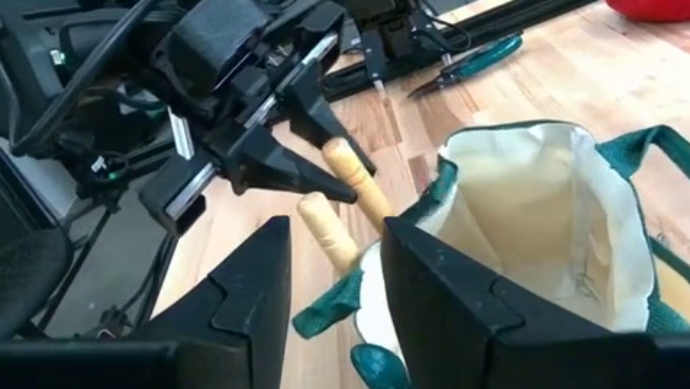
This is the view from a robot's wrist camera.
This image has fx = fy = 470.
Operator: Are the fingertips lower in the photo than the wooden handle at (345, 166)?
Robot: yes
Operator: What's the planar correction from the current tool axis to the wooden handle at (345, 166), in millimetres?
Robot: right 18; down 53
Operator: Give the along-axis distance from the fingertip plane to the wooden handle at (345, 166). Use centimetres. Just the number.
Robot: 17.0
